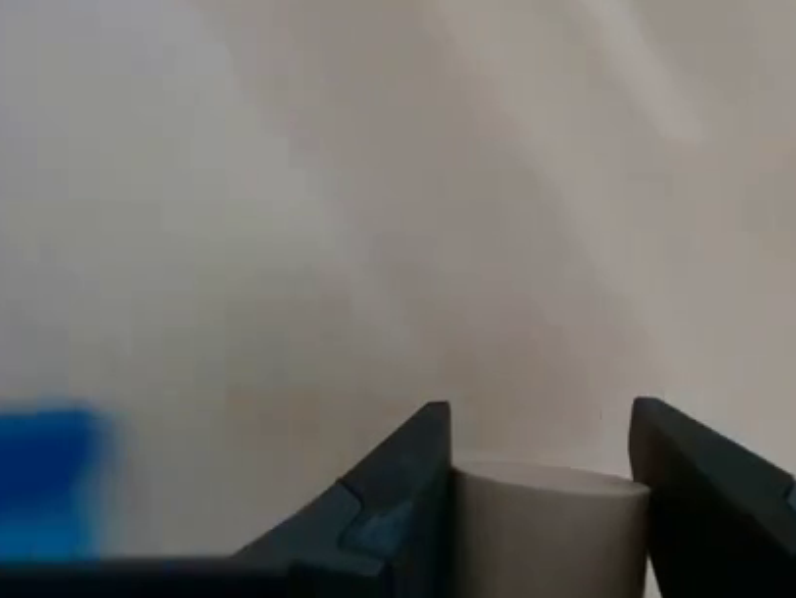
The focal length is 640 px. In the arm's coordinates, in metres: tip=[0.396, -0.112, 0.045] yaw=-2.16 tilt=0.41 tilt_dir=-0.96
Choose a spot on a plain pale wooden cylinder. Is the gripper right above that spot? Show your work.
Plain pale wooden cylinder: at (547, 569)
Going straight down, the gripper lands at: (534, 442)
Offset right in the picture ≈ -0.005 m (measured parallel to the ground, though from here the point appears right of the landing spot)
Offset up in the picture ≈ -0.012 m
Picture right, in the arm's axes = (cos(yaw), sin(yaw)) = (cos(-2.16), sin(-2.16)) = (-0.556, -0.831)
Picture up, in the arm's axes = (-sin(yaw), cos(yaw)) = (0.831, -0.556)
Move = offset right × picture right + offset up × picture up = -0.005 × (-0.556, -0.831) + (-0.012) × (0.831, -0.556) = (-0.007, 0.011) m
New position = tip + move = (0.396, -0.112) + (-0.007, 0.011) = (0.389, -0.101) m
Length of the move = √((-0.007)² + 0.011²) = 0.013 m
Lined up (within 0.02 m)? 0.013 < 0.02, so yes
